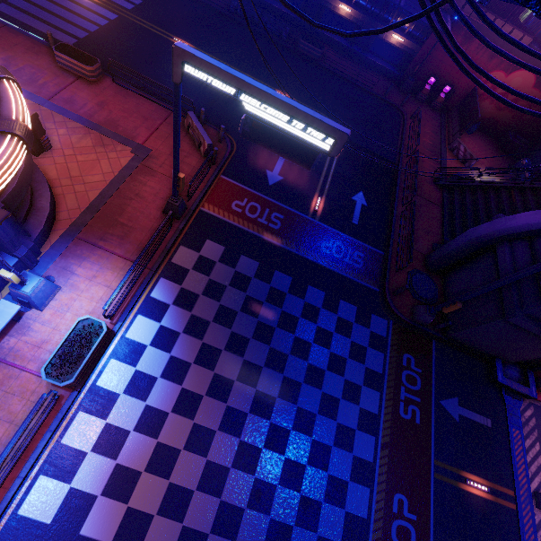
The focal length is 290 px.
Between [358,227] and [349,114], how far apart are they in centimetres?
1102

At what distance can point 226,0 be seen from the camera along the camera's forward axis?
24320mm

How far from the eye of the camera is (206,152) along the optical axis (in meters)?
15.6

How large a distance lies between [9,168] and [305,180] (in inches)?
547

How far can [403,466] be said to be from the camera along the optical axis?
11.9 m

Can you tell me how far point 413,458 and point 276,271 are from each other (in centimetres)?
996

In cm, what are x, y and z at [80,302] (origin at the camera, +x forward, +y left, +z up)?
(1079, 719, -122)

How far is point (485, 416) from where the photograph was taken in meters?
14.1

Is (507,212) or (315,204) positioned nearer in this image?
(315,204)

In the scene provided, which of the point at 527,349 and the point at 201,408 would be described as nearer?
the point at 201,408

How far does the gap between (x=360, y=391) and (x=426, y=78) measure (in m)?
28.0

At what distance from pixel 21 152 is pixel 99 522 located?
36.1 ft

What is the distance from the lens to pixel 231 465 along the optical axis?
10.1 m

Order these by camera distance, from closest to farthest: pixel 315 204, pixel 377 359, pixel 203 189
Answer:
pixel 377 359, pixel 203 189, pixel 315 204

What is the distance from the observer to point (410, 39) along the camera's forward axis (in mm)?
24299

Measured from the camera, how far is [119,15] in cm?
1943

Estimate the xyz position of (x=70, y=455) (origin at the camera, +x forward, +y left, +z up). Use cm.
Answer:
(899, 630, -581)

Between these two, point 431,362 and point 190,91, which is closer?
point 431,362

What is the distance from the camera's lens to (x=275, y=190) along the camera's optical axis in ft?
54.5

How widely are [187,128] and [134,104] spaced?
3.17 metres

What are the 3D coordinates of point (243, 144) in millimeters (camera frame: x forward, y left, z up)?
(17474, 1649, 7660)

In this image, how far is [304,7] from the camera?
25.0 metres

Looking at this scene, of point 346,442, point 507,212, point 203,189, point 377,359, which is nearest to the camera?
point 346,442
